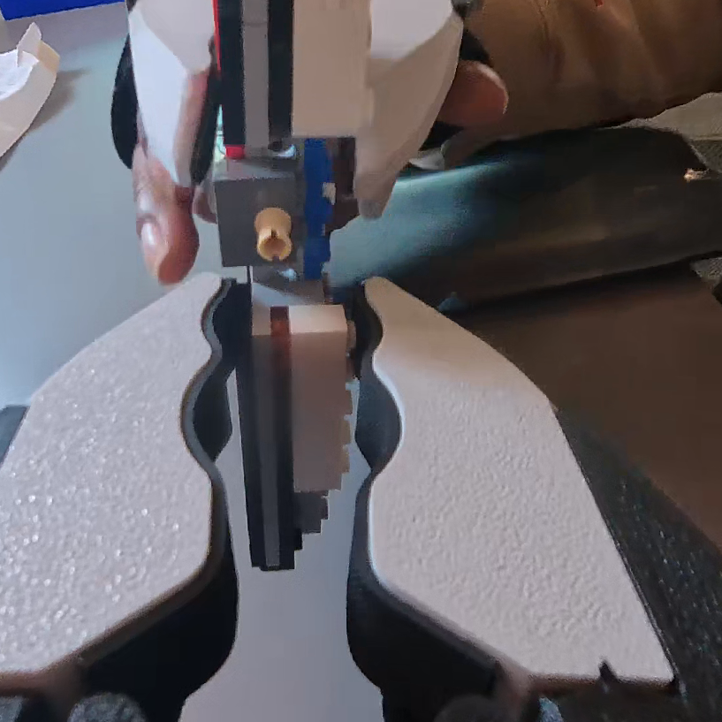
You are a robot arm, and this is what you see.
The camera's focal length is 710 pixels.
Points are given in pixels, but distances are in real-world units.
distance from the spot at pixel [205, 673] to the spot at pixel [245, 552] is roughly 0.148 m
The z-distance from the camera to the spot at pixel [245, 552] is 0.221 m.
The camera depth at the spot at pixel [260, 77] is 0.091 m.
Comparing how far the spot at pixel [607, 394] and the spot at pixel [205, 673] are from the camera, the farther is the spot at pixel [607, 394].
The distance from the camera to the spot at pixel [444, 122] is 0.200 m.
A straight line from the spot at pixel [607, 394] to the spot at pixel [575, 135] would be 0.170 m long.
